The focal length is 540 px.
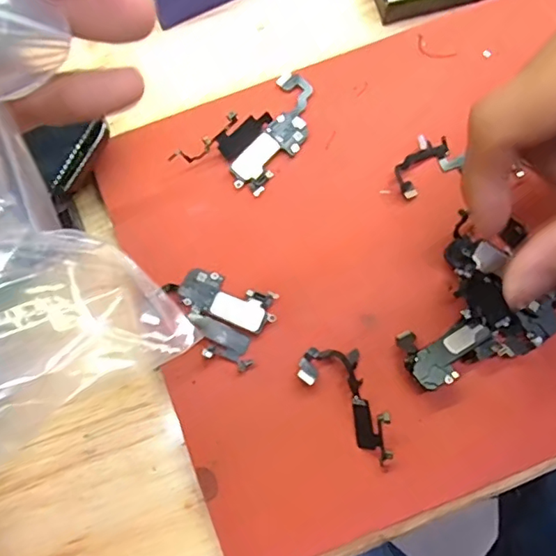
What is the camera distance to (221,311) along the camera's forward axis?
22.6 centimetres

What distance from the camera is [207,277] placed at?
229mm

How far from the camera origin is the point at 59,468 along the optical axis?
0.227 metres

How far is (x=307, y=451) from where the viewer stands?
21.9 centimetres

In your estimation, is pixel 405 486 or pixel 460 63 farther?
pixel 460 63

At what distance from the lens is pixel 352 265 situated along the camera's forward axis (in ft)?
0.761

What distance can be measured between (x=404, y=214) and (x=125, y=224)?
0.396 feet

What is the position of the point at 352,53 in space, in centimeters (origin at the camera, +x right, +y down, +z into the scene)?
(3.4, -10.4, 25.0)

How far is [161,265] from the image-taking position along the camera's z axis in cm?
22.9

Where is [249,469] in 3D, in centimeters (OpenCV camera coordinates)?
(-1.2, 7.7, 21.8)

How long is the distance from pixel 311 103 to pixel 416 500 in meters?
0.175

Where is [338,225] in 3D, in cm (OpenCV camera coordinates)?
(2.7, -2.3, 23.6)

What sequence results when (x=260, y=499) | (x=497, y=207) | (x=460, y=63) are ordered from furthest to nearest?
(x=460, y=63) → (x=260, y=499) → (x=497, y=207)

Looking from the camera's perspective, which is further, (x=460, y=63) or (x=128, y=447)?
(x=460, y=63)

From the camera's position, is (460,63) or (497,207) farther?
(460,63)

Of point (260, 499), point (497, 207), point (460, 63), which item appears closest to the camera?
point (497, 207)

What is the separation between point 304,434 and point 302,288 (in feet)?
0.196

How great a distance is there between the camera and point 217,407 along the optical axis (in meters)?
0.221

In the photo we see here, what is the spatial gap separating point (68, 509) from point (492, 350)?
0.187m

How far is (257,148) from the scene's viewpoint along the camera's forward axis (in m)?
0.239

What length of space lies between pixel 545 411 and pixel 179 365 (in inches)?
5.96

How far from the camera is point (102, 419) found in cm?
22.9

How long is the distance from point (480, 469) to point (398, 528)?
4.1 cm
